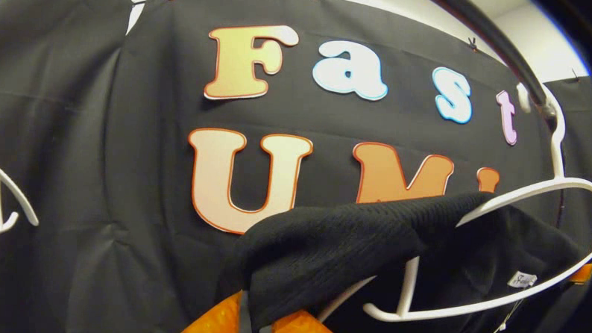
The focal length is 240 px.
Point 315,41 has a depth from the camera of 70.0 cm.
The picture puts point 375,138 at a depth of 65.2 cm.
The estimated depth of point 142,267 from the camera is 57.9 cm.
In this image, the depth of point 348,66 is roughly 69.3 cm.
